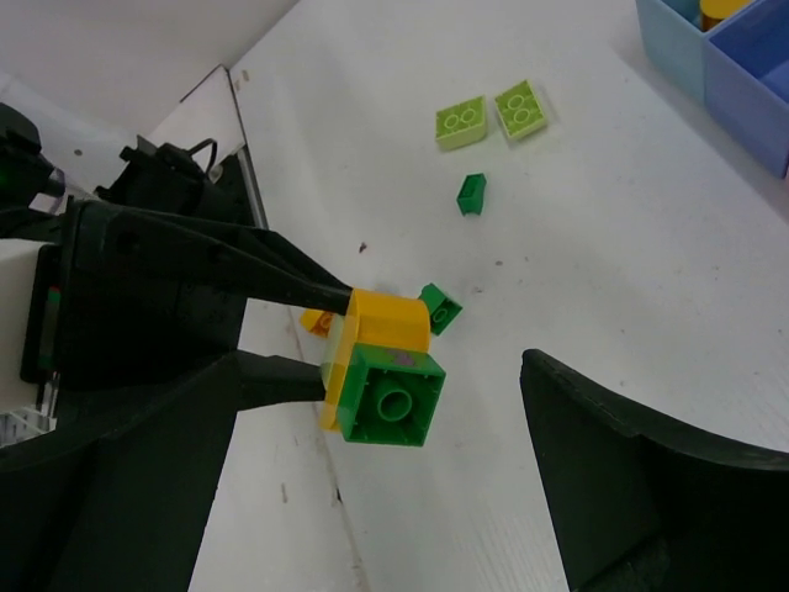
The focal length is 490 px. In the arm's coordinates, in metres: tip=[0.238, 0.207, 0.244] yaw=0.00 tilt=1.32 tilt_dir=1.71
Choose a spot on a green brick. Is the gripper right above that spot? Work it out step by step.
Green brick: pixel (390, 394)
Going straight down, the gripper lands at: (430, 385)
Offset right in the picture ~ -0.014 m
Offset up in the picture ~ -0.003 m
Picture right, in the arm's axes = (cos(yaw), sin(yaw)) = (cos(0.00), sin(0.00)) = (1.000, 0.000)
Picture up, in the arm's axes = (-sin(yaw), cos(yaw)) = (0.000, 1.000)
Move = offset right * picture right + offset up * picture up = -0.014 * (1.000, 0.000) + (-0.003) * (0.000, 1.000) = (-0.014, -0.003) m
Goal = tip + move = (0.238, 0.207) + (-0.014, -0.003) = (0.224, 0.204) m
Length of the move = sqrt((-0.014)**2 + (-0.003)**2) = 0.014 m
Lined up (within 0.02 m)? 0.014 < 0.02, so yes
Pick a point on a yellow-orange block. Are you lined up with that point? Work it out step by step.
Yellow-orange block: pixel (379, 320)
Going straight down, the gripper lands at: (430, 385)
Offset right in the picture ~ -0.018 m
Offset up in the picture ~ 0.027 m
Picture right, in the arm's axes = (cos(yaw), sin(yaw)) = (cos(0.00), sin(0.00)) = (1.000, 0.000)
Picture up, in the arm's axes = (-sin(yaw), cos(yaw)) = (0.000, 1.000)
Move = offset right * picture right + offset up * picture up = -0.018 * (1.000, 0.000) + 0.027 * (0.000, 1.000) = (-0.018, 0.027) m
Goal = tip + move = (0.238, 0.207) + (-0.018, 0.027) = (0.220, 0.234) m
Length of the move = sqrt((-0.018)**2 + 0.027**2) = 0.032 m
Lined up (within 0.02 m)? 0.032 >= 0.02, so no
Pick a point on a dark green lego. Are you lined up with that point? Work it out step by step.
Dark green lego: pixel (441, 308)
Going straight down, the gripper lands at: (430, 385)
Offset right in the picture ~ -0.068 m, ignoring height (the point only appears right of the landing spot because of the viewpoint)
Offset up in the picture ~ 0.103 m
Picture right, in the arm's axes = (cos(yaw), sin(yaw)) = (cos(0.00), sin(0.00)) = (1.000, 0.000)
Picture up, in the arm's axes = (-sin(yaw), cos(yaw)) = (0.000, 1.000)
Move = offset right * picture right + offset up * picture up = -0.068 * (1.000, 0.000) + 0.103 * (0.000, 1.000) = (-0.068, 0.103) m
Goal = tip + move = (0.238, 0.207) + (-0.068, 0.103) = (0.170, 0.310) m
Length of the move = sqrt((-0.068)**2 + 0.103**2) = 0.123 m
Lined up (within 0.02 m)? 0.123 >= 0.02, so no
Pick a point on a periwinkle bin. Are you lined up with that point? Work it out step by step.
Periwinkle bin: pixel (746, 49)
Going straight down, the gripper lands at: (430, 385)
Offset right in the picture ~ 0.159 m
Offset up in the picture ~ 0.214 m
Picture right, in the arm's axes = (cos(yaw), sin(yaw)) = (cos(0.00), sin(0.00)) = (1.000, 0.000)
Picture up, in the arm's axes = (-sin(yaw), cos(yaw)) = (0.000, 1.000)
Move = offset right * picture right + offset up * picture up = 0.159 * (1.000, 0.000) + 0.214 * (0.000, 1.000) = (0.159, 0.214) m
Goal = tip + move = (0.238, 0.207) + (0.159, 0.214) = (0.397, 0.421) m
Length of the move = sqrt(0.159**2 + 0.214**2) = 0.267 m
Lined up (within 0.02 m)? 0.267 >= 0.02, so no
